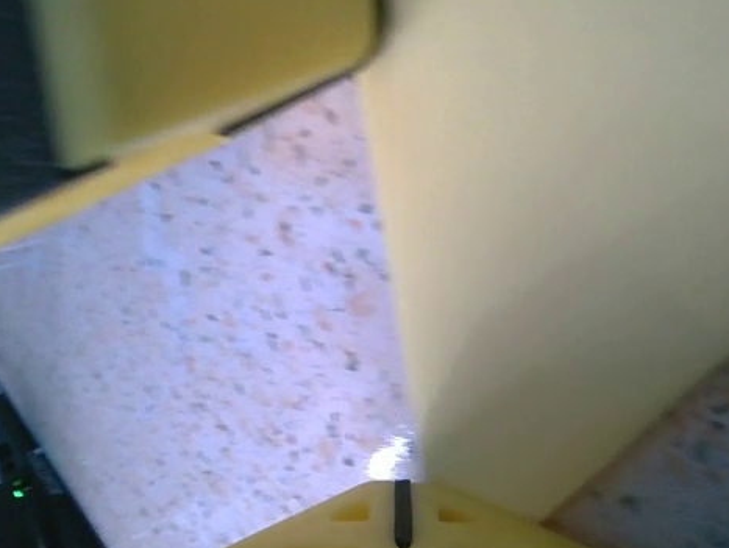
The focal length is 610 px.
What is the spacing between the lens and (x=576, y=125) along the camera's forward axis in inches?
2.41

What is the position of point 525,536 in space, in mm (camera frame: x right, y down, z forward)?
(19, 31, 70)

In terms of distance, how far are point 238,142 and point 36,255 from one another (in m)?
0.172

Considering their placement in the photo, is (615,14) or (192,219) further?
(192,219)

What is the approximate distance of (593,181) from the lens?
6.1 centimetres

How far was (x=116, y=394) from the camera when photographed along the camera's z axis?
0.699ft

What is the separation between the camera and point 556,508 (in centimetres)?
7.6

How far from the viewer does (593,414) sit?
0.068 metres

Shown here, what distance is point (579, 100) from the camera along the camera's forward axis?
6.0 centimetres

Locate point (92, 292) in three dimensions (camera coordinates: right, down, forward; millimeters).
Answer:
(-88, 6, 203)

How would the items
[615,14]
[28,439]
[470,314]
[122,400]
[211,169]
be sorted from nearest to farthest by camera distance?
[615,14]
[470,314]
[211,169]
[122,400]
[28,439]

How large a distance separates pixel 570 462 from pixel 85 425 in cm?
24.3

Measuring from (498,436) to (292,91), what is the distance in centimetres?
5.1

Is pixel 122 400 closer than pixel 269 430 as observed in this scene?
No

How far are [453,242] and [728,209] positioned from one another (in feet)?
0.108

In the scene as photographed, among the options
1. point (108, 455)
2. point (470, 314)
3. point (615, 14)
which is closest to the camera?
point (615, 14)

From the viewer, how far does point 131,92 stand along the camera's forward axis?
0.176 ft

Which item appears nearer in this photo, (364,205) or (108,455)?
(364,205)

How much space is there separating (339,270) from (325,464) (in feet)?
0.138

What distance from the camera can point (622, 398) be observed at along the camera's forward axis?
0.065m

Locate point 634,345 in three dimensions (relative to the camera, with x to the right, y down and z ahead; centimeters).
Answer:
(2.8, 0.8, 6.2)

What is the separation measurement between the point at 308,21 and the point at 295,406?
76mm

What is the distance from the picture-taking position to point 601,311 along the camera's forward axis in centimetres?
6.4
